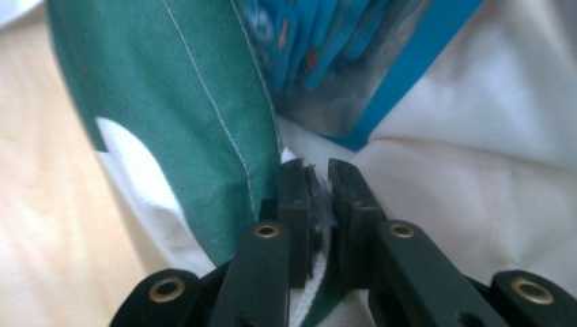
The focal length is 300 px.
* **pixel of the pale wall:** Pale wall not visible.
